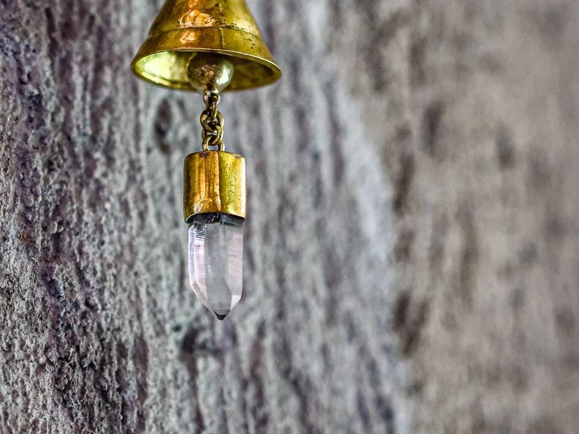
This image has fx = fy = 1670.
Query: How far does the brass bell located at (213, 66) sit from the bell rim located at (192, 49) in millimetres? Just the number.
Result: 11
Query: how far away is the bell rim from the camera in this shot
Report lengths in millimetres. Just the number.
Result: 267
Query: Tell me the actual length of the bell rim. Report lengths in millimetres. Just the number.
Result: 23
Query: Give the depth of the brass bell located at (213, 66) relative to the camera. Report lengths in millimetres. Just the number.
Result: 277
